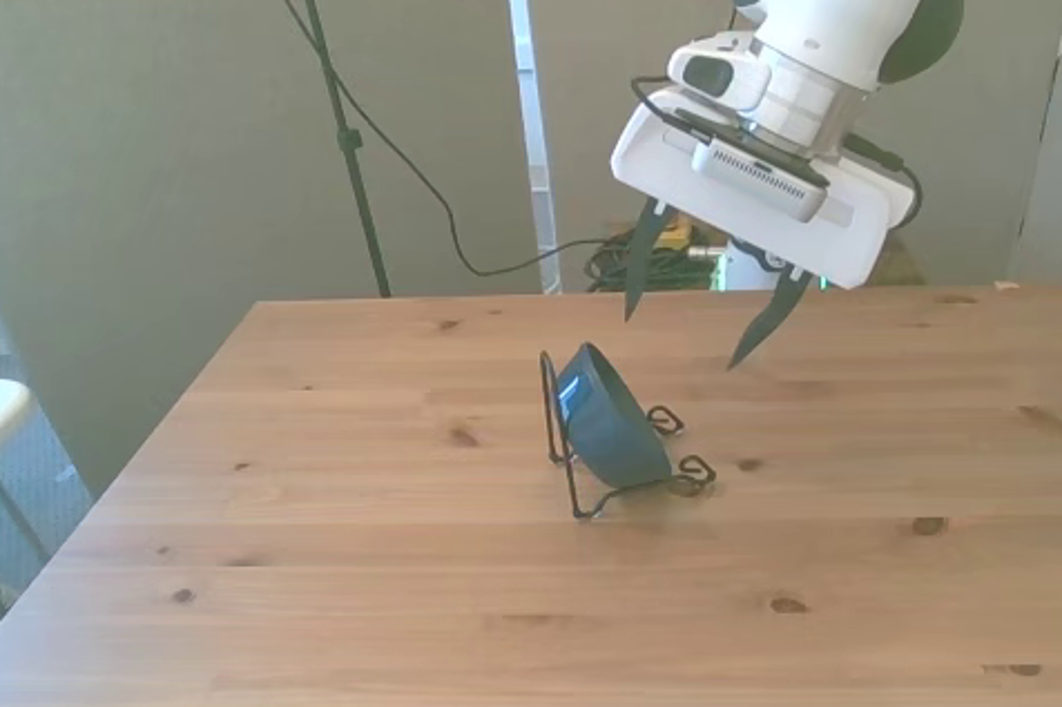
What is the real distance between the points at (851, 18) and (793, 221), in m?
0.14
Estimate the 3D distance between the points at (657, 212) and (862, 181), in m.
0.14
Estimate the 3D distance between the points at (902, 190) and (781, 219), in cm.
8.3
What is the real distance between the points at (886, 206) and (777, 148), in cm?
8.5
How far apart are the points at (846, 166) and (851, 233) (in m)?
0.04
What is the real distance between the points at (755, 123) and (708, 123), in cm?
3.7
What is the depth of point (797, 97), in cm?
55.3
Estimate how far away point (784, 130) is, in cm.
56.3
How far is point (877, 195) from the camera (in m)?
0.59
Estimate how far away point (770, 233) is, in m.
0.61
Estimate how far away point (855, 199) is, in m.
0.59
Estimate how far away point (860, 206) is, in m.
0.59
